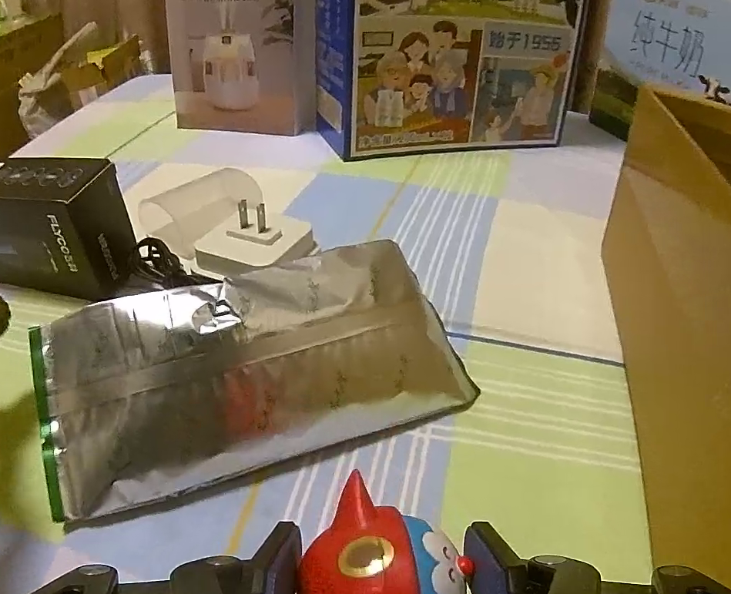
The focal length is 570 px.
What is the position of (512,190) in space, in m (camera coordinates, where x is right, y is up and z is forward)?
(0.118, 0.089, 0.457)

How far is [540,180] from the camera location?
478 mm

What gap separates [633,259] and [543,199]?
0.16 m

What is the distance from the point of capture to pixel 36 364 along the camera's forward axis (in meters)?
0.21

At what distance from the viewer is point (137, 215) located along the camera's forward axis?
1.359 ft

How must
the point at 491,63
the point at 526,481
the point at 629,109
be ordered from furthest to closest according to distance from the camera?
the point at 629,109
the point at 491,63
the point at 526,481

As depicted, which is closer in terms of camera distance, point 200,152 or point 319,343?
point 319,343

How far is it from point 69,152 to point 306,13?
27.3 centimetres

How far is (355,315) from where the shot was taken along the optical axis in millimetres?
244

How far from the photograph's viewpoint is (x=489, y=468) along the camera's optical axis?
237 millimetres

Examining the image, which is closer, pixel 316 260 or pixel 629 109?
pixel 316 260

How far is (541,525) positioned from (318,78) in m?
0.43

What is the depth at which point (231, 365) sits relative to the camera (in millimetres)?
216

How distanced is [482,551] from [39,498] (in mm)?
201

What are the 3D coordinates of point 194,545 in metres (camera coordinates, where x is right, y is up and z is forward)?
(-0.068, -0.094, 0.202)

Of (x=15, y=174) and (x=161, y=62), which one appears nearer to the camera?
(x=15, y=174)

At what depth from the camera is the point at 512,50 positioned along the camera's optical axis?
0.47m

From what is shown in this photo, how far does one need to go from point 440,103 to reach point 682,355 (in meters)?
0.34

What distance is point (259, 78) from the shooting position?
0.51 metres

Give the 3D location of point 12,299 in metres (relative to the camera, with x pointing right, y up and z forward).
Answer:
(-0.235, 0.008, 0.334)

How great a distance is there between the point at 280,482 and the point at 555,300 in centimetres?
20.3

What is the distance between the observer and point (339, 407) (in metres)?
0.24

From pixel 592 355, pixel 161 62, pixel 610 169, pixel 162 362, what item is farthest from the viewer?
pixel 161 62
